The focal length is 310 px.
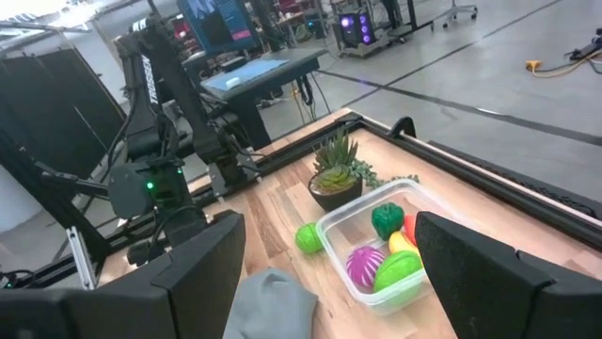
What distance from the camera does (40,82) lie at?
3.53 m

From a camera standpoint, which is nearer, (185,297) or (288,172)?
(185,297)

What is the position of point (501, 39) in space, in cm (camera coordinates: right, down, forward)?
(219.6, -145.2, 333.1)

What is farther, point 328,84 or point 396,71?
point 328,84

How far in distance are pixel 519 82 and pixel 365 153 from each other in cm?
246.2

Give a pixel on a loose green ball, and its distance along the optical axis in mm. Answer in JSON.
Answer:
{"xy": [308, 238], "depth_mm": 494}

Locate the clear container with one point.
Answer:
(381,249)

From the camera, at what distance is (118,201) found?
16.63 inches

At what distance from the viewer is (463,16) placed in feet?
15.01

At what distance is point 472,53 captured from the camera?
3300mm

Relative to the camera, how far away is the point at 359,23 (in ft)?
14.52

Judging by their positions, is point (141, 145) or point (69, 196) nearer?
point (141, 145)

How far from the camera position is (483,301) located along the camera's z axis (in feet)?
0.24

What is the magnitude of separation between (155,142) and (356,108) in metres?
2.86

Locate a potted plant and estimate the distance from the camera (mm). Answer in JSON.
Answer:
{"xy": [336, 174], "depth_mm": 539}

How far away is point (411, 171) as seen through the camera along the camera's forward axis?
599 millimetres

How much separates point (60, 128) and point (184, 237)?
13.787 feet

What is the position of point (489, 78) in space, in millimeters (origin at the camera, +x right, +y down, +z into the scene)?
(1653, -816, 2675)

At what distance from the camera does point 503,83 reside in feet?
8.28

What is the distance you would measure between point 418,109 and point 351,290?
2607 mm
